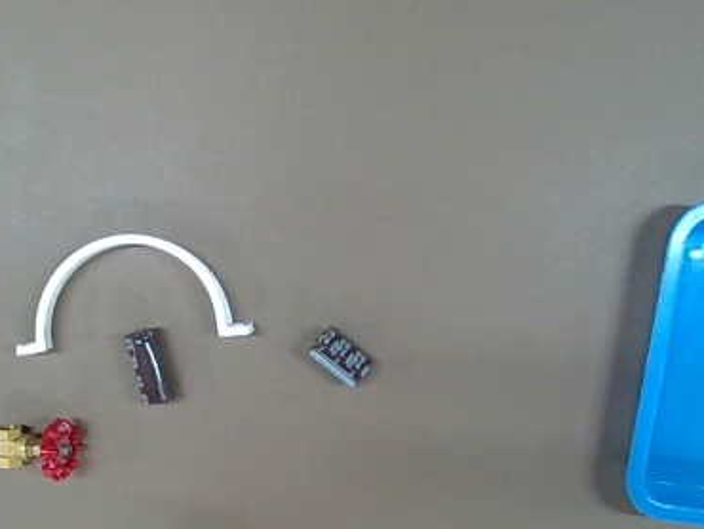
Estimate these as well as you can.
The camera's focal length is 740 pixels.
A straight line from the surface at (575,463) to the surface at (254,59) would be 439 millimeters long.
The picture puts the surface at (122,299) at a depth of 616 millimeters.
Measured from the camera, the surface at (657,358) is 620 millimeters away.
